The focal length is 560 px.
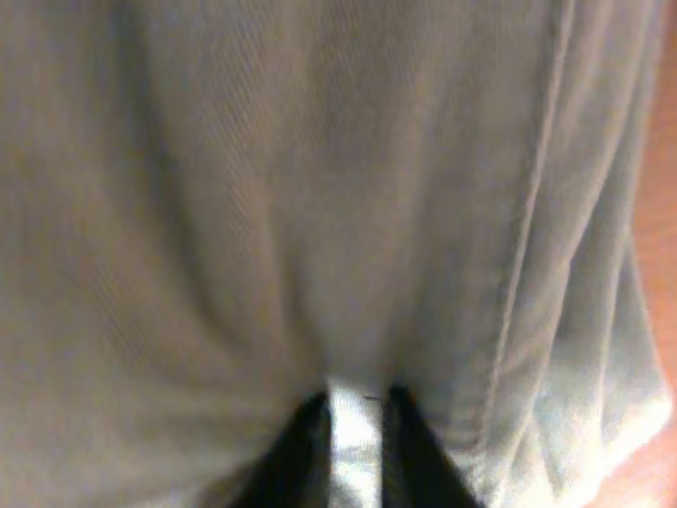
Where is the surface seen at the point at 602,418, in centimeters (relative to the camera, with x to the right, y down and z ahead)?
(6.3, 3.9, 13.0)

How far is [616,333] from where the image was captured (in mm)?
120

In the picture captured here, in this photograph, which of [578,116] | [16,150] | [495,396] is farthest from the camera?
[495,396]

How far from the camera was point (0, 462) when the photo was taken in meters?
0.092

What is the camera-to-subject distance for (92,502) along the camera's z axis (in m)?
0.100

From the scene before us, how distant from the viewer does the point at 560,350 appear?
116mm

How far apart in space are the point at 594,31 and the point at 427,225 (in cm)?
4.1

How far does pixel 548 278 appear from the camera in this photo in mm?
104

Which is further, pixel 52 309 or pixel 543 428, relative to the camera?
pixel 543 428

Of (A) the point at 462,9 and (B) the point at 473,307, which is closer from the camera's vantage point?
(A) the point at 462,9

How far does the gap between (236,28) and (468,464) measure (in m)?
0.098

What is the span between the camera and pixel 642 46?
89 mm

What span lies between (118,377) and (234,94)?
0.050 metres

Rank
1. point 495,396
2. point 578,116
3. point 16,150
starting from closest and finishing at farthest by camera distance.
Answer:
point 16,150
point 578,116
point 495,396

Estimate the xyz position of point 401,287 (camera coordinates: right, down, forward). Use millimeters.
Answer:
(11, 6, 97)

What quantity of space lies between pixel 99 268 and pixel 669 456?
16.0cm

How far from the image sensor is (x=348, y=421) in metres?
0.103

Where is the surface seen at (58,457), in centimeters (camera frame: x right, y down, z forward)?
(-4.7, 3.4, 9.5)

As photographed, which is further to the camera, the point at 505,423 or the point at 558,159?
the point at 505,423

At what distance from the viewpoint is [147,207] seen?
3.19 inches

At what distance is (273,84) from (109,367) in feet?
0.171

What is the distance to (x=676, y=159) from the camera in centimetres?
10.4

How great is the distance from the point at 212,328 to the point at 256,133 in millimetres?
33
